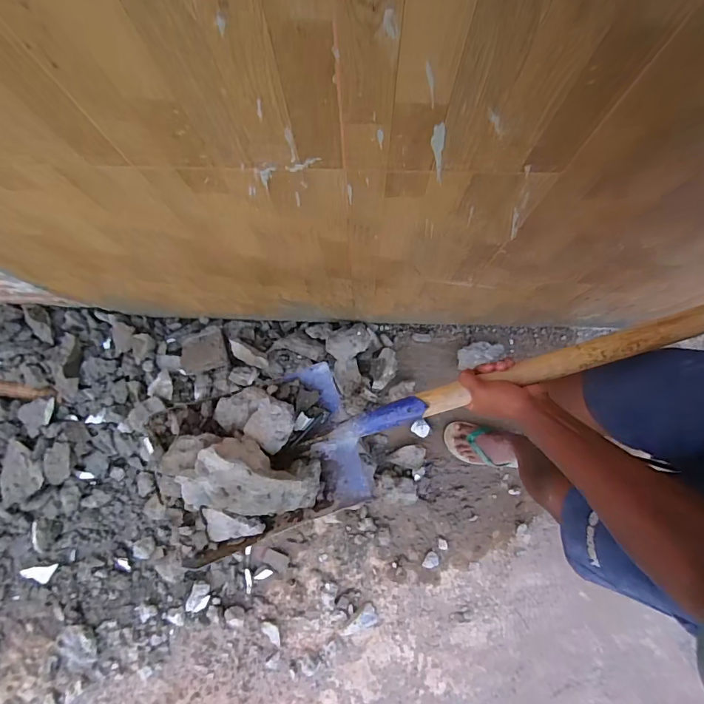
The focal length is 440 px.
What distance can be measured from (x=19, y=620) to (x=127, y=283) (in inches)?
40.53

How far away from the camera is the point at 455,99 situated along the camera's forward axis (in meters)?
0.383

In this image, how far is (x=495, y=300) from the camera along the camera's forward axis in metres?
1.014

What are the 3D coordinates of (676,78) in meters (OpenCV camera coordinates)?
(0.262, -0.221, 0.354)

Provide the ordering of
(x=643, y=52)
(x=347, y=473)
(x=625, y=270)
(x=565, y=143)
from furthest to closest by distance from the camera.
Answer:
1. (x=625, y=270)
2. (x=347, y=473)
3. (x=565, y=143)
4. (x=643, y=52)

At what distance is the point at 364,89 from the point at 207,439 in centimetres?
49.7

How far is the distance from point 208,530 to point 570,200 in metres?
0.692

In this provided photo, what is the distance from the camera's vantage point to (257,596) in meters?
1.252

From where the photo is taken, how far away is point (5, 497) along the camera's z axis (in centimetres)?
121.5

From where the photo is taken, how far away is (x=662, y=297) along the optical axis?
950 millimetres

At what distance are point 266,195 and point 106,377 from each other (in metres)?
0.961

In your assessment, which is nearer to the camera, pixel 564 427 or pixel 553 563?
pixel 564 427

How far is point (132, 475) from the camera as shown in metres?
1.286

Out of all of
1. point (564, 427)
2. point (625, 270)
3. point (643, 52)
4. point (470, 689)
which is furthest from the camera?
point (470, 689)

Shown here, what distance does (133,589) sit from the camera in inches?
49.21

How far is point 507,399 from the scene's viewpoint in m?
0.579

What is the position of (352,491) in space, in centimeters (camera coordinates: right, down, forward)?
(0.1, 22.2, 69.8)

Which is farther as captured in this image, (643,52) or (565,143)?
(565,143)

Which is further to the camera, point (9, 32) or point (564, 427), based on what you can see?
point (564, 427)

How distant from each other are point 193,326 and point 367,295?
586 millimetres

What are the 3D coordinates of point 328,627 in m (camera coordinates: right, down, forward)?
(-0.066, 0.782, 1.243)

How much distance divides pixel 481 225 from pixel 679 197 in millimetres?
238

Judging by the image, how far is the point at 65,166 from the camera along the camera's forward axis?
0.522 metres
